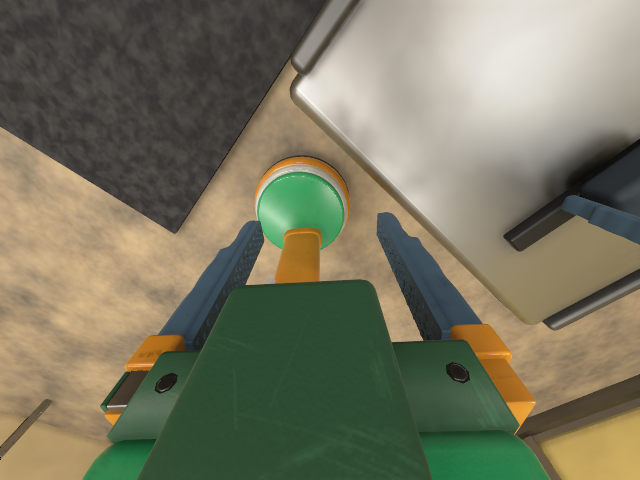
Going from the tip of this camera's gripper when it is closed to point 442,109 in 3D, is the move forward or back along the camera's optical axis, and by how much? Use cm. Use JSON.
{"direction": "forward", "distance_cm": 9.1}

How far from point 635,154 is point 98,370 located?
107.40 inches

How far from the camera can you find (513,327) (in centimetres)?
153.1

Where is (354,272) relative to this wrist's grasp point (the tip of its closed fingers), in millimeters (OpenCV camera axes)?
(194, 191, 1156)

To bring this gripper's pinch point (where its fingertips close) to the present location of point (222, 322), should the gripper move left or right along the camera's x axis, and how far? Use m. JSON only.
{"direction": "left", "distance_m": 0.017}

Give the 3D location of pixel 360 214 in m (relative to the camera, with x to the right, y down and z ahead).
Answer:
(0.198, -0.124, 1.155)

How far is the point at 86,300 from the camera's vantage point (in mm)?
1435

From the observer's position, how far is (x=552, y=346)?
161.8 centimetres

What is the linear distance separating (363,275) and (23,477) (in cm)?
322.4

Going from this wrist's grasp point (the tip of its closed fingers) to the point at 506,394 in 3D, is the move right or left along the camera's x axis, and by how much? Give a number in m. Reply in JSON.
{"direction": "right", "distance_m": 0.046}

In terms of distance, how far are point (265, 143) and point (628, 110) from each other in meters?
0.97

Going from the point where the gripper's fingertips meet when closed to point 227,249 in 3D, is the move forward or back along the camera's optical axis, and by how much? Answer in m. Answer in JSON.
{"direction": "back", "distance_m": 0.038}

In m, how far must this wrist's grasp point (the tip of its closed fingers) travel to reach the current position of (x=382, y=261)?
1.18

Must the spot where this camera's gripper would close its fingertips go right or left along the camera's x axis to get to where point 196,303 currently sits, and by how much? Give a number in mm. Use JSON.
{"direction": "left", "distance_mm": 48}

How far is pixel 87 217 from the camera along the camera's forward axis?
1169 millimetres

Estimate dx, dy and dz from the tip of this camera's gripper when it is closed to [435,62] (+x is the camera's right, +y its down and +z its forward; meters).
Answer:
(0.117, -0.170, 0.071)

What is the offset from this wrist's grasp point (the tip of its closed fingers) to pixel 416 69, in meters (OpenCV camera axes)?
(0.099, -0.165, 0.074)

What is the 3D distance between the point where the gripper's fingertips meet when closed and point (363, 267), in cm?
117.5

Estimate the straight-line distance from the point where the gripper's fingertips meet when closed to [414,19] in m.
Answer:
0.23

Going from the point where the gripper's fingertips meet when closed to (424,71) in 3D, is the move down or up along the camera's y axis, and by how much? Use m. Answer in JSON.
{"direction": "up", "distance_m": 0.164}
